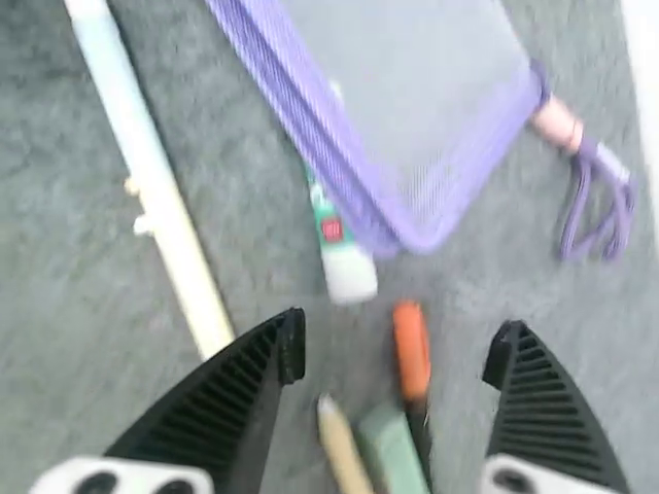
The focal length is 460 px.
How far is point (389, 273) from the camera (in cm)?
22.0
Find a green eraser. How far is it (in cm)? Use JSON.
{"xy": [387, 448], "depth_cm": 21.1}
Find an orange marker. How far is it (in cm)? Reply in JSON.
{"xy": [410, 333], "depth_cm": 21.6}
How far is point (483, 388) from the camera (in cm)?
25.8
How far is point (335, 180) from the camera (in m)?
0.191
